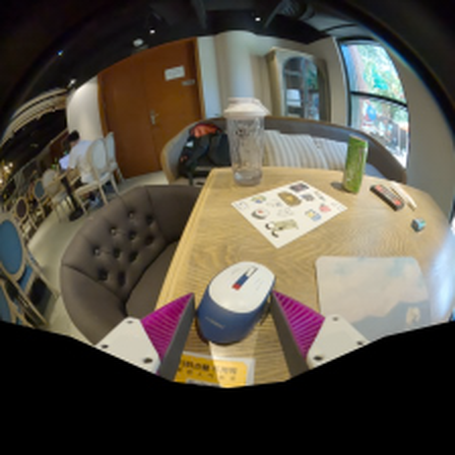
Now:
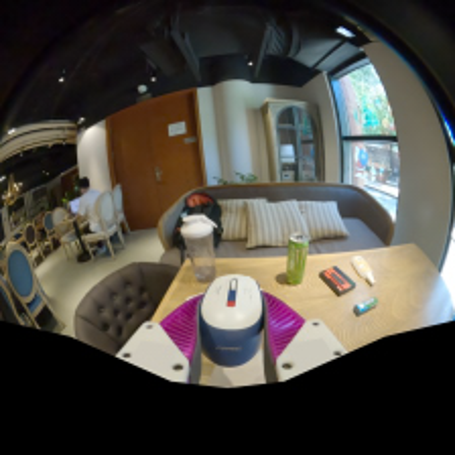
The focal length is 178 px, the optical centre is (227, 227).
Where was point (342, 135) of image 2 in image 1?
[350, 89]
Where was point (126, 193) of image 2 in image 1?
[119, 141]
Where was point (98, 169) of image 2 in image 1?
[89, 123]
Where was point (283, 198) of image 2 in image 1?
[297, 132]
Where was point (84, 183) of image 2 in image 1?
[74, 137]
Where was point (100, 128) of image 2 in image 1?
[91, 84]
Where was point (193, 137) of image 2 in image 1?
[193, 79]
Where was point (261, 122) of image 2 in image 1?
[265, 68]
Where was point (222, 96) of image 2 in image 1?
[224, 44]
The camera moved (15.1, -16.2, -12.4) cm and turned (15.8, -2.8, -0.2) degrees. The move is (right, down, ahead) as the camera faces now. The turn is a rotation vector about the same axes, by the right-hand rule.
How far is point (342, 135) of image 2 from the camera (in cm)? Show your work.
Match in image 1: (350, 89)
Lens distortion: too large to triangulate
Depth ≈ 180.2 cm
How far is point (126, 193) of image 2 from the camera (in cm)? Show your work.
Match in image 1: (119, 141)
Lens distortion: too large to triangulate
Depth ≈ 312.1 cm
